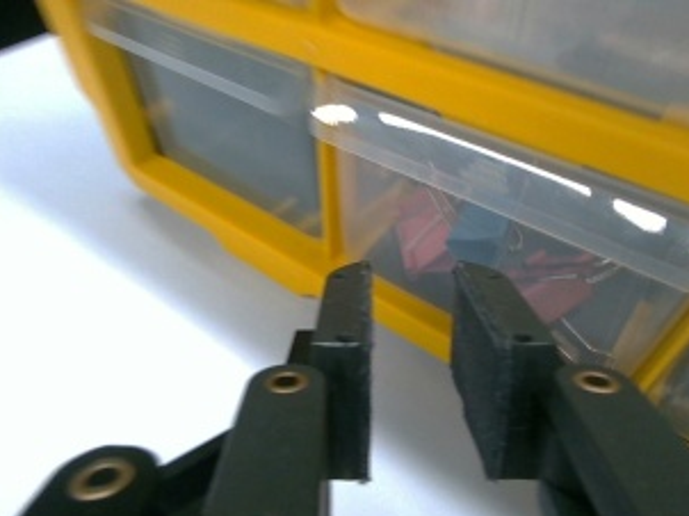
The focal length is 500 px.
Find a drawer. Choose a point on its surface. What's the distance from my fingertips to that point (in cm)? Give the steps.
Where the fingertips would meet: pixel (410, 302), depth ≈ 11.2 cm
Drawer: pixel (608, 254), depth ≈ 12.0 cm
Forward = object depth − fingertip depth = 12.0 − 11.2 = 0.8 cm
Right of the fingertips ≈ 4.9 cm
Down from the fingertips ≈ -1.1 cm
Total distance = √(forward² + right² + down²) = √(0.8² + 4.9² + (-1.1)²) = 5.1 cm
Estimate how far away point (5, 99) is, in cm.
34.0
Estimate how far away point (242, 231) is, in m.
0.219
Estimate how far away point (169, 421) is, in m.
0.186
